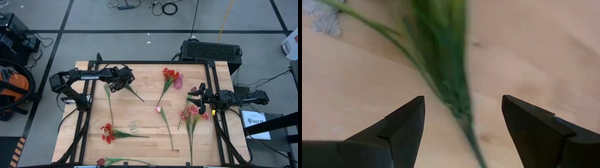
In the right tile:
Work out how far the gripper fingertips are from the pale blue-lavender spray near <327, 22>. 0.105 meters
